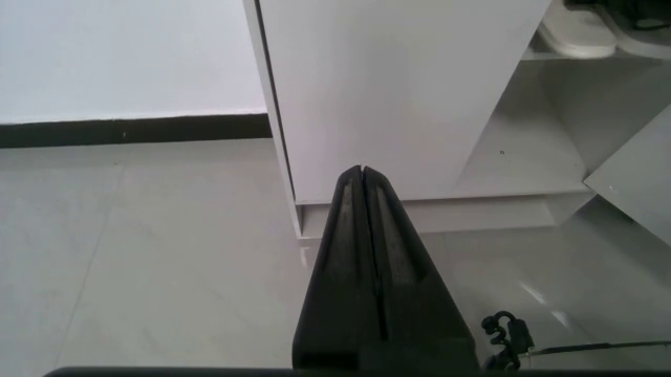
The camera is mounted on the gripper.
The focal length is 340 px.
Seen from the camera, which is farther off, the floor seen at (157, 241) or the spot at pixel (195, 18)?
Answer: The floor seen at (157, 241)
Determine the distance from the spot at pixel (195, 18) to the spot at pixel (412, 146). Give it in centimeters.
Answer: 42.5 cm
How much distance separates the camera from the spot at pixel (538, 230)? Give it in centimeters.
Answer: 68.8 cm
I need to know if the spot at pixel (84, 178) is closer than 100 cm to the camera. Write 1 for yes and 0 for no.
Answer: 1
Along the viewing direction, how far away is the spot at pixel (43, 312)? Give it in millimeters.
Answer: 594 mm
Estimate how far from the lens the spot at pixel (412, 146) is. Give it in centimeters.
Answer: 44.3 cm
